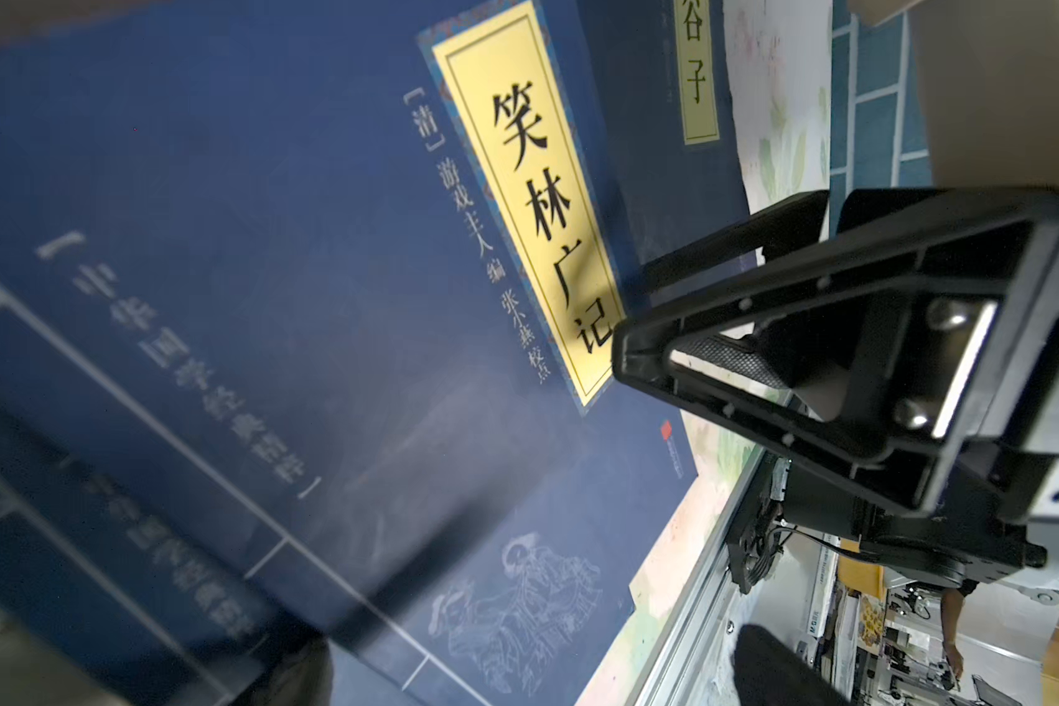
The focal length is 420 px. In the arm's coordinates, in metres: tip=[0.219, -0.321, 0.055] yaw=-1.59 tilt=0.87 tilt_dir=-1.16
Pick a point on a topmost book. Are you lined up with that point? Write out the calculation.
Topmost book: pixel (349, 268)
Spot straight below the gripper: (459, 584)
Error right in the picture ≈ -0.024 m
Error up in the picture ≈ 0.076 m
Picture right, in the arm's axes = (cos(yaw), sin(yaw)) = (cos(-1.59), sin(-1.59)) = (-0.019, -1.000)
Picture up, in the arm's axes = (-sin(yaw), cos(yaw)) = (1.000, -0.019)
Move = error right × picture right + error up × picture up = -0.024 × (-0.019, -1.000) + 0.076 × (1.000, -0.019) = (0.076, 0.023) m
New position = tip + move = (0.219, -0.321) + (0.076, 0.023) = (0.295, -0.298) m
Distance to move = √(0.076² + 0.023²) = 0.079 m
Lined up (within 0.02 m)? 0.079 ≥ 0.02, so no
